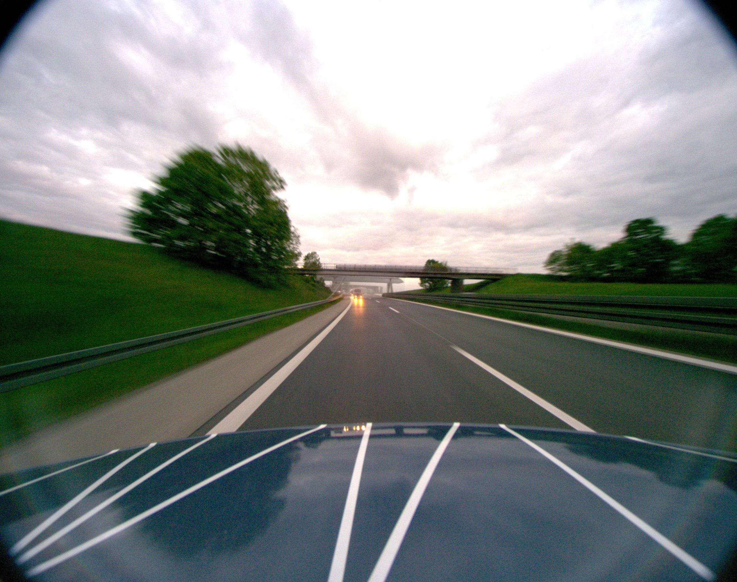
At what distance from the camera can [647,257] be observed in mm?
49424

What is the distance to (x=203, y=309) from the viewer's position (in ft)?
43.2

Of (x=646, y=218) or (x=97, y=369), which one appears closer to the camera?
(x=97, y=369)

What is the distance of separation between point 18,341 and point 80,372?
4412 millimetres

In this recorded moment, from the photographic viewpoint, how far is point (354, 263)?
57556 mm

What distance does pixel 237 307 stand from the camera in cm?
1618

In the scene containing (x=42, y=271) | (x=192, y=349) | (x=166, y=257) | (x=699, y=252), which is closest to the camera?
(x=192, y=349)

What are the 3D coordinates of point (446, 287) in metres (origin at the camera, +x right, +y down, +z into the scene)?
(23.60, -1.88, 79.68)

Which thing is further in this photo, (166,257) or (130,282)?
(166,257)

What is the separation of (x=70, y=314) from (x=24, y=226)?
9.35 metres

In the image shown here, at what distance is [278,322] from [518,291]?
3985 centimetres

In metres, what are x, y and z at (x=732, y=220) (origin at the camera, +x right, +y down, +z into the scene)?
(74.15, -14.99, 52.94)

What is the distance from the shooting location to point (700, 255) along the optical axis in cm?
5116

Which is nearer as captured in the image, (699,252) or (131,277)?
(131,277)

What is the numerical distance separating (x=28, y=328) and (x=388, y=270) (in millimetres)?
52579

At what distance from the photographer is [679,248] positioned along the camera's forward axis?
49736 mm

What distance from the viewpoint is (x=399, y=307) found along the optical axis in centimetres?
2410

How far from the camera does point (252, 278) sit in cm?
2463

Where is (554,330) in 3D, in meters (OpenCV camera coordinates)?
(6.85, 1.34, 9.60)

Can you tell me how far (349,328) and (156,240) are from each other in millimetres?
18604

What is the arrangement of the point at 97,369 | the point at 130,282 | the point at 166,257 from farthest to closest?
the point at 166,257, the point at 130,282, the point at 97,369

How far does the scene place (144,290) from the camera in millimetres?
11466

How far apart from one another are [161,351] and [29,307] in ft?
16.1
